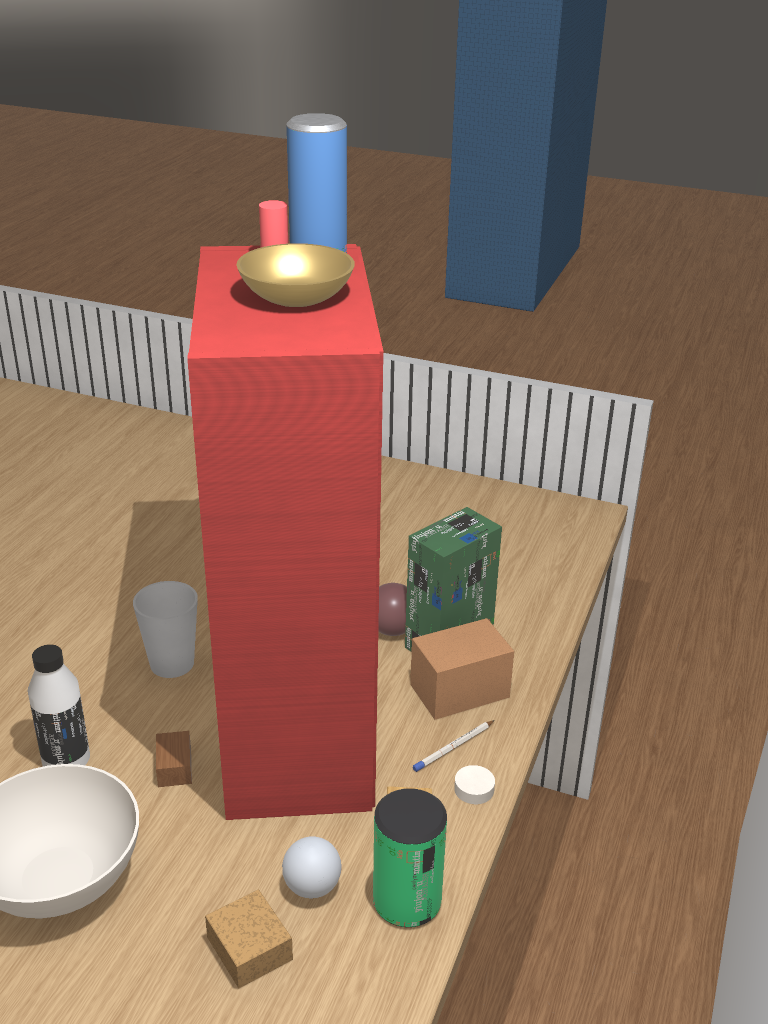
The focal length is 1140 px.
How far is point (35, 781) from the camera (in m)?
1.145
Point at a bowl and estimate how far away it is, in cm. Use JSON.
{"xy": [63, 838], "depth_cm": 114.7}
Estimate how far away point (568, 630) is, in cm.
145.4
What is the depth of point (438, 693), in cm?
128.9
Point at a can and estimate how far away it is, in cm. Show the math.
Pixel: (317, 180)
Opposite edges: (316, 113), (316, 244)
Apparent size = 244 − 113 = 131 px
True size ≈ 11.3 cm
Depth = focal length × true size ÷ apparent size = 1140 × 11.3 ÷ 131 = 98.3 cm
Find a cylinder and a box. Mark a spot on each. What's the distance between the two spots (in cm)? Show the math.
Cylinder: pixel (273, 223), depth ≈ 104.4 cm
Box: pixel (452, 573), depth ≈ 131.7 cm
Offset in the image plane ≈ 38.0 cm
Depth offset = 131.7 − 104.4 = 27.3 cm
Straight-line distance = √(offset in the image plane² + depth offset²) = √(38.0² + 27.3²) = 46.8 cm
